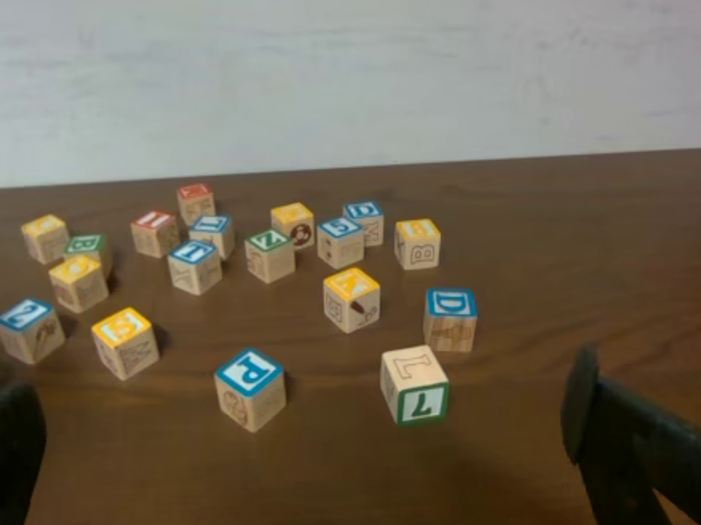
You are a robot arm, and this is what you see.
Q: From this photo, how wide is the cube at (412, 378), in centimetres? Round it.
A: Roughly 4 centimetres.
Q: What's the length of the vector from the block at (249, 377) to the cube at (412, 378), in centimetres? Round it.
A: Roughly 9 centimetres.
